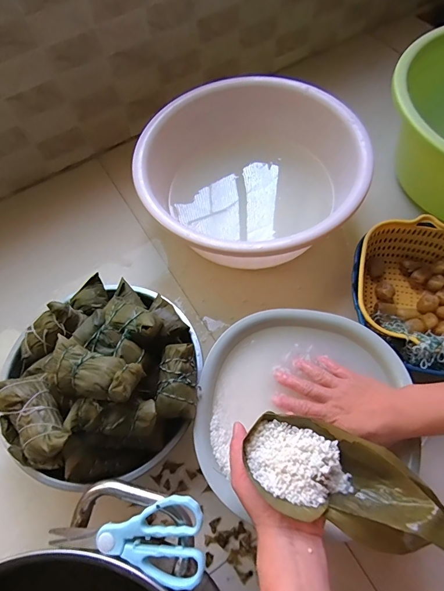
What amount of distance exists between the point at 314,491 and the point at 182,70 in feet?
2.604

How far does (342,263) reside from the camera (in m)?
0.656

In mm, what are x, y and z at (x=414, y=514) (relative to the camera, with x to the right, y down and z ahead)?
(167, 190, 308)

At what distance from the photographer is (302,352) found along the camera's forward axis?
49.8 centimetres

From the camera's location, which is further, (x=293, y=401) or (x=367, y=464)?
(x=293, y=401)

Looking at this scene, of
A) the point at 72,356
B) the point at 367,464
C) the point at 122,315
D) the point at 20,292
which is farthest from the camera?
the point at 20,292

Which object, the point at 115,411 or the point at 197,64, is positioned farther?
the point at 197,64

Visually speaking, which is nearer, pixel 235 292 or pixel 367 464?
pixel 367 464

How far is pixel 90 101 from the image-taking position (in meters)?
0.711

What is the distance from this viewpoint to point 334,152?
64.5 cm

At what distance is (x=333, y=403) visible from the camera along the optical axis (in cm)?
43.6

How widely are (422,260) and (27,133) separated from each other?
0.770 m

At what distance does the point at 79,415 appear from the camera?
1.282 ft

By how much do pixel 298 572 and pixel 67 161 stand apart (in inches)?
32.17

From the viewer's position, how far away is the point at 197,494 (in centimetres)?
50.2

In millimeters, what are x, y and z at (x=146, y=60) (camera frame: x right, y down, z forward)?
(-150, -464, 700)

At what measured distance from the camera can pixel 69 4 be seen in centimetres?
57.0

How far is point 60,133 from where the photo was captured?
2.378ft

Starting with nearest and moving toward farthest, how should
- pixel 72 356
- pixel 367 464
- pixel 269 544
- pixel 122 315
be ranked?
1. pixel 269 544
2. pixel 367 464
3. pixel 72 356
4. pixel 122 315

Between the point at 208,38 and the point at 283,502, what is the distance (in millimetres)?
825

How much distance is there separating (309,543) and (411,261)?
45.4cm

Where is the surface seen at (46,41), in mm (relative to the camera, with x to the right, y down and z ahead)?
(-293, -424, 592)

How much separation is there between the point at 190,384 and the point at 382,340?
260 millimetres
